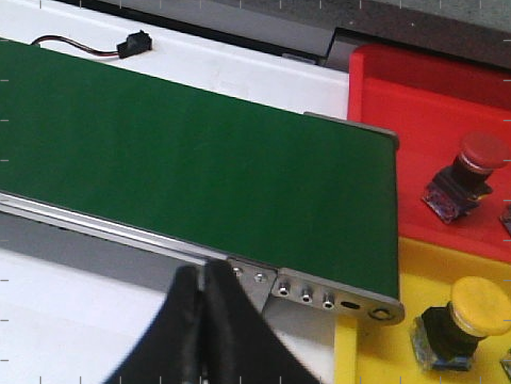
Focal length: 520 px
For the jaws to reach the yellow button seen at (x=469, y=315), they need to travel 6.2 inches to the right, 5.0 inches down and 6.6 inches forward.
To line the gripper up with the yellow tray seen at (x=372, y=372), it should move 4.5 inches to the right and 7.5 inches down.
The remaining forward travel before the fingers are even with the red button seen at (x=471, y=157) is 11.3 inches.
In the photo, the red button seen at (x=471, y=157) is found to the right of the gripper.
